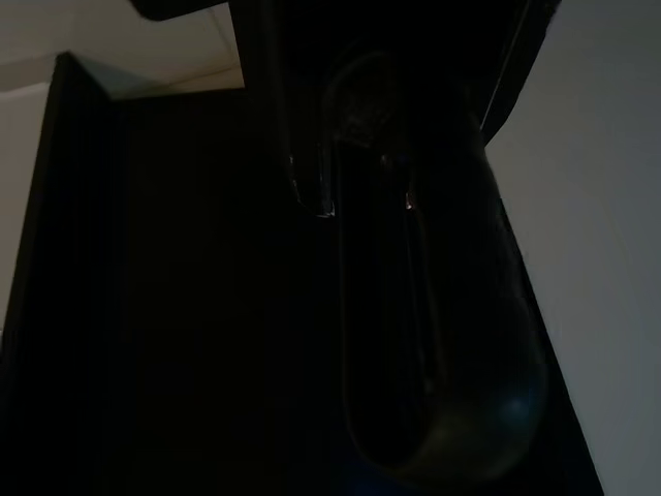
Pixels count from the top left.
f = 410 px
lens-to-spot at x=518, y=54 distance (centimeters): 6.4
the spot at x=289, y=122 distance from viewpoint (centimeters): 6.6
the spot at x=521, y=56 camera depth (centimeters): 6.5
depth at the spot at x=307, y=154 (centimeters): 7.0
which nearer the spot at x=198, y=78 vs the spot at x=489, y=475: spot at x=489, y=475
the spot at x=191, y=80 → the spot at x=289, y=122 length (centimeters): 85.1
